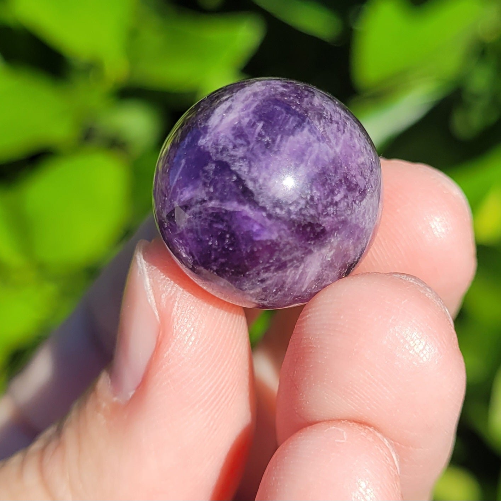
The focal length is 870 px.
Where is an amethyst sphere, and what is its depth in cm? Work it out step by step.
Pixel: (267, 192)
Edge pixels: (201, 284), (335, 100)
Size in pixels = sqrt((335 - 201)^2 + (284 - 100)^2) = 228 px
Actual size: about 2.2 cm
Depth = focal length * actual size / size in pixels = 870 * 2.2 / 228 = 8.4 cm
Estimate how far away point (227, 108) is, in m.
0.085
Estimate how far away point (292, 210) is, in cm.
8.3
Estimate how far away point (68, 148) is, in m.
0.117
